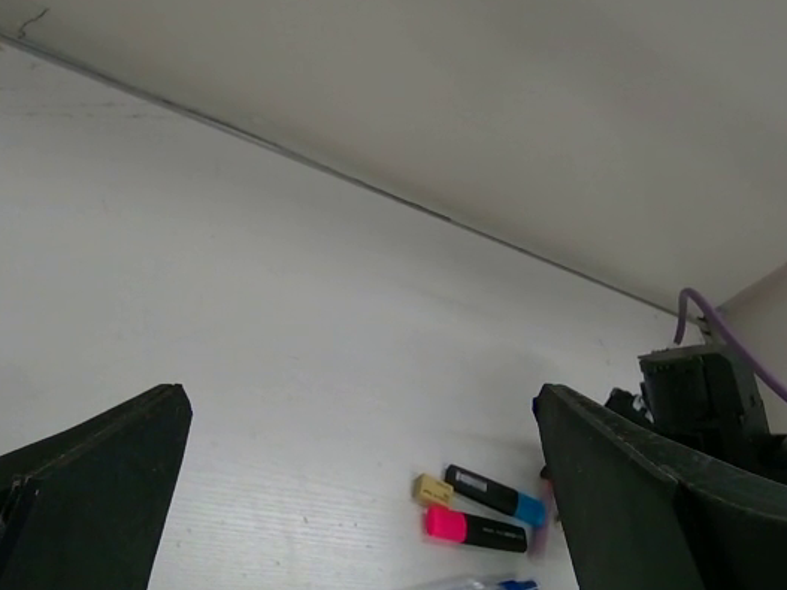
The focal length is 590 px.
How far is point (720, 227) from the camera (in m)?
0.82
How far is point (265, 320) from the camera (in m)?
0.54
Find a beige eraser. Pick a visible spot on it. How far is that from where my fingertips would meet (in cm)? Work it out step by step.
Where the fingertips would meet: pixel (361, 396), depth: about 14.9 cm
Beige eraser: pixel (432, 492), depth: about 51.5 cm
Ahead = object depth - fingertip depth = 51.5 - 14.9 = 36.6 cm
Right of the fingertips: about 4.8 cm
Down from the fingertips: about 12.4 cm
Straight-line distance = sqrt(ahead^2 + right^2 + down^2) = sqrt(36.6^2 + 4.8^2 + 12.4^2) = 38.9 cm
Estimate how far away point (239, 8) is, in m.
0.58
